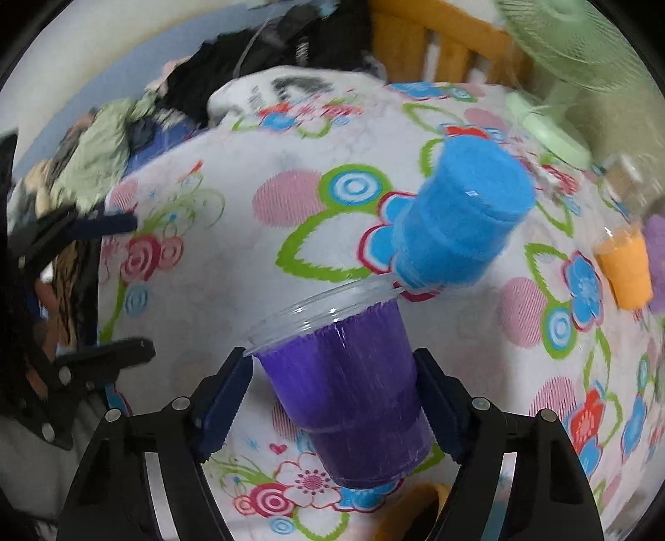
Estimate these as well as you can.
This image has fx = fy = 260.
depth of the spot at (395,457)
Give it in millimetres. roughly 83 millimetres
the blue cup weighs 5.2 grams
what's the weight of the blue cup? the blue cup weighs 5.2 grams.
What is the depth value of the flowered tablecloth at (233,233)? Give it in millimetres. roughly 181 millimetres
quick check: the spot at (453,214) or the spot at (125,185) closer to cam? the spot at (453,214)
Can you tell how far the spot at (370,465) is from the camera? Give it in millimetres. roughly 83 millimetres
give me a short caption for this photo a gripper reaches for a purple cup over a floral tablecloth.
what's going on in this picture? a black gripper is around a clear cup with purple inside, above a flowery cloth with a blue cup and other things on it.
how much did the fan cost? can't tell from the photo
